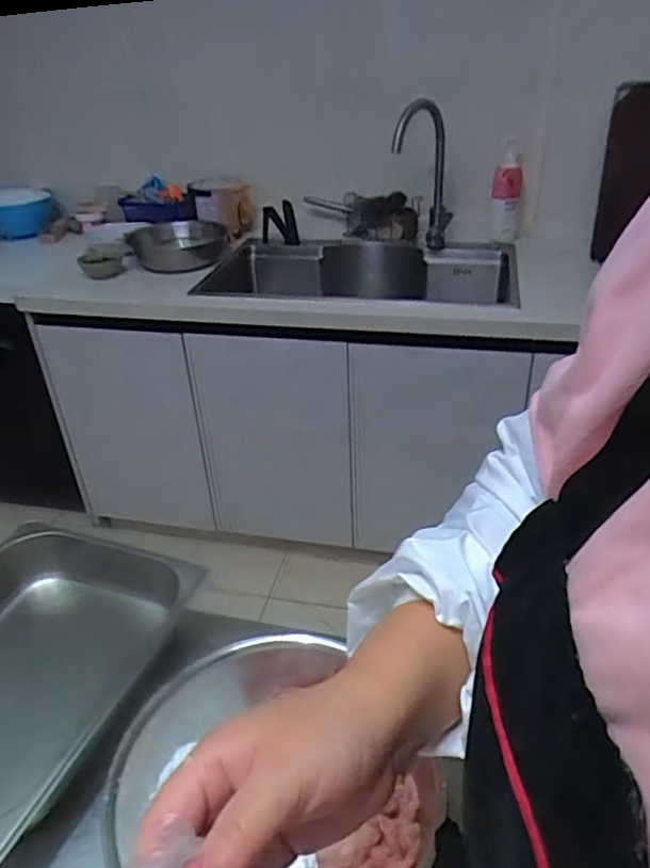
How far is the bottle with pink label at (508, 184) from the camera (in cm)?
173.5
